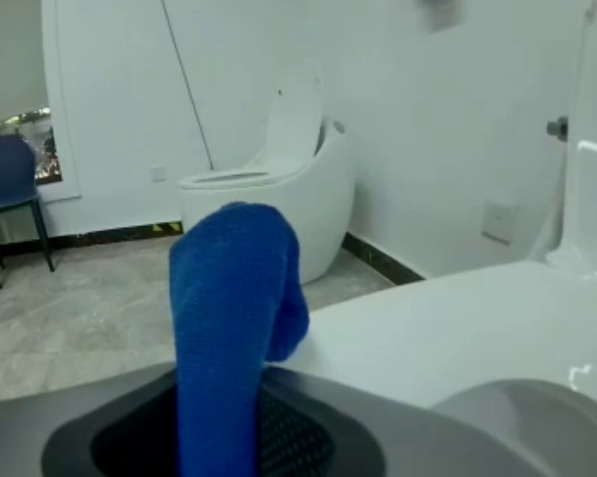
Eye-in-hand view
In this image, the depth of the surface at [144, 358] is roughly 58.3 cm.
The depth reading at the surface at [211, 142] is 141.9 cm.
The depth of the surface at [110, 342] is 60.7 cm.
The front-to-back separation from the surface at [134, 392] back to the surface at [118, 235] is 127.9 cm.
